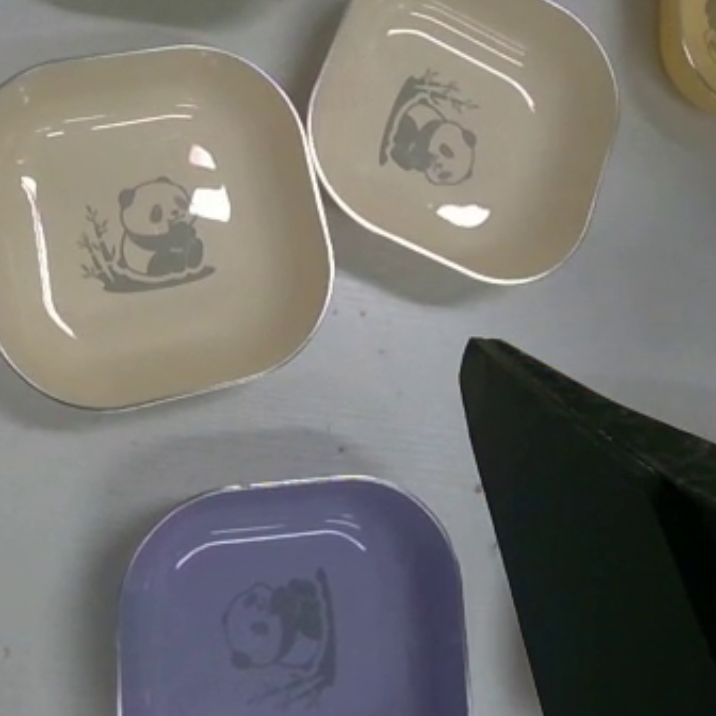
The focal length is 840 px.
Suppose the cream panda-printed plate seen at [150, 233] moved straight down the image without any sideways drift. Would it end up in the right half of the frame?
no
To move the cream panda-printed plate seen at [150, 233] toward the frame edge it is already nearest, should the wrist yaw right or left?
right
